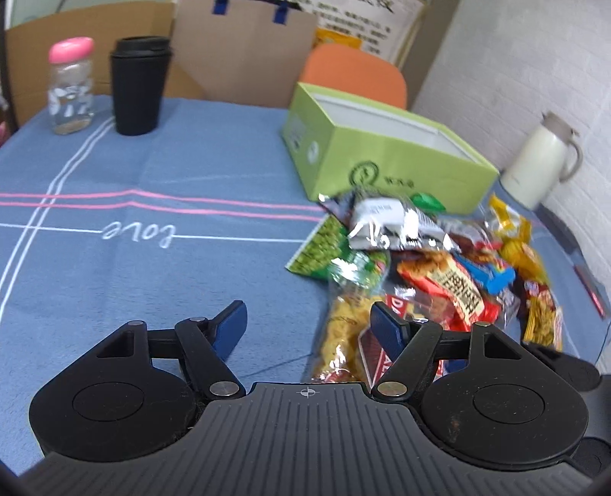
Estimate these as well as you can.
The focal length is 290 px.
(1) How far from the camera would you say the point at column 426, row 157 is?
Solution: 30 cm.
(2) Is it the case that the point at column 404, row 292 lies farther from the camera than the point at column 297, row 358?
Solution: Yes.
(3) Is the point at column 436, row 316 less than 40 cm out from the lens?
Solution: Yes.
(4) How much farther into the scene does the point at column 439, row 144 lie than the point at column 489, row 237?
Solution: 19 cm.
